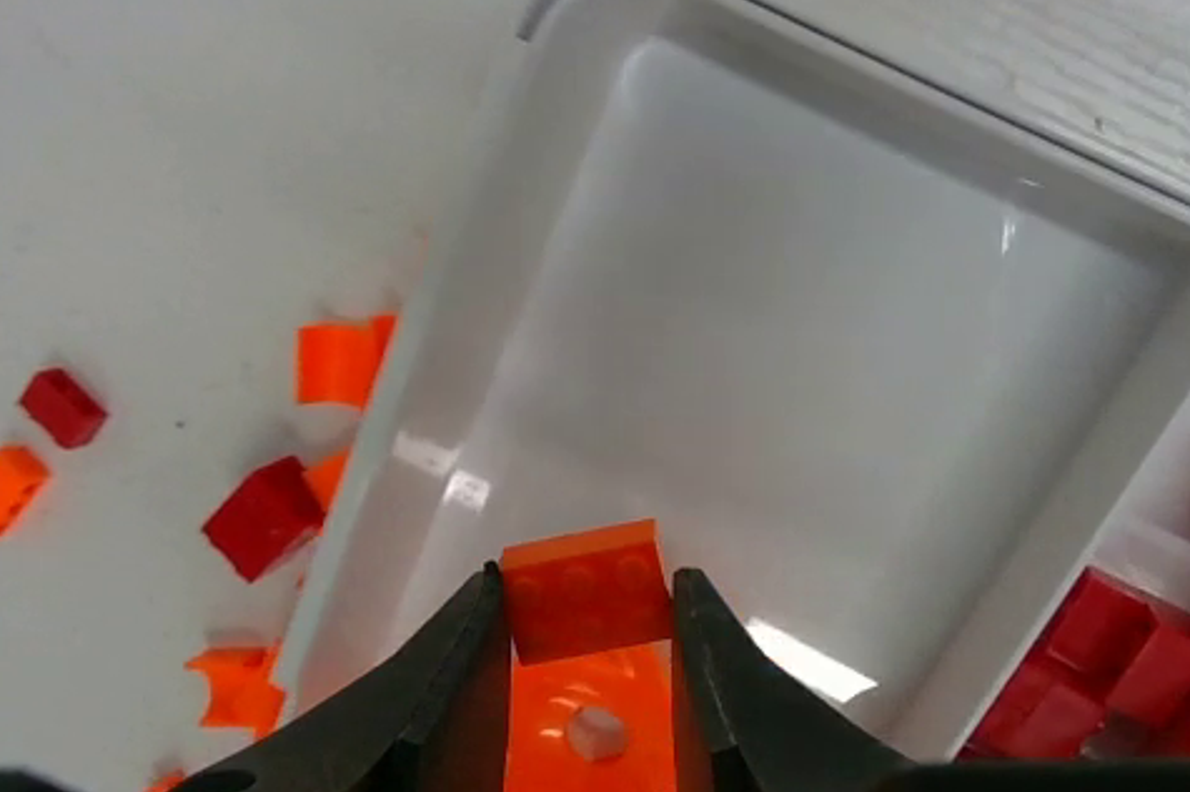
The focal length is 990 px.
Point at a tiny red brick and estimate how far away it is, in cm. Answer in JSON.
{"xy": [58, 404], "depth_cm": 21.6}
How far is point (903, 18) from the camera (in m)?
0.163
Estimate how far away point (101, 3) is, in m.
0.197
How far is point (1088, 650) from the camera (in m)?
0.165
